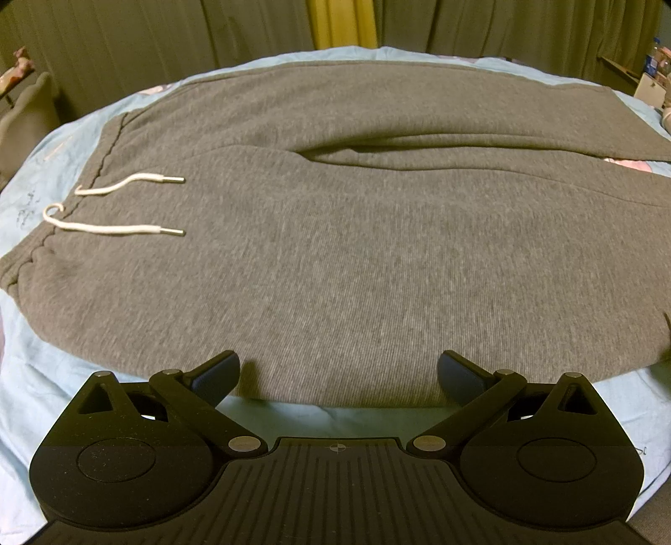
Question: What's the distance from my viewpoint to point (534, 76)?
(A) 40.8cm (B) 13.0cm (C) 23.0cm
Answer: (A)

Question: Could you estimate how far point (365, 163) is from the camera?
(A) 51.5cm (B) 206.1cm (C) 25.8cm (D) 103.1cm
Answer: (C)

Question: is point (201, 377) nearer to camera compared to point (297, 313)
(A) No (B) Yes
Answer: (B)

Question: Give me the direct distance from point (201, 377) to point (365, 163).
(A) 21.9cm (B) 13.3cm
Answer: (A)

